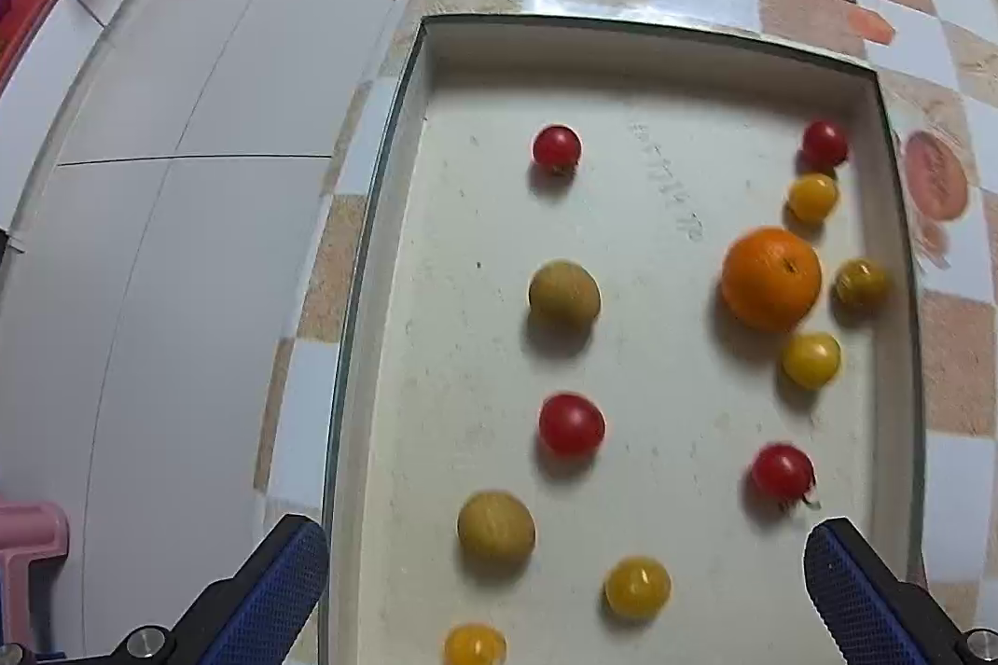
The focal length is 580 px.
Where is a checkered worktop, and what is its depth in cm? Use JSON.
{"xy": [969, 371], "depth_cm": 22.0}
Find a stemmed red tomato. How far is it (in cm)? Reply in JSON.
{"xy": [783, 474], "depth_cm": 19.1}
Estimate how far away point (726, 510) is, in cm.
20.5
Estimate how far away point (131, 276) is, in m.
0.84
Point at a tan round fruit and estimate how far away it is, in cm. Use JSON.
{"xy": [495, 530], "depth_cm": 18.0}
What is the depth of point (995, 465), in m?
0.21
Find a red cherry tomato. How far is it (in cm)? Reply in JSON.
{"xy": [570, 424], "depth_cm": 19.5}
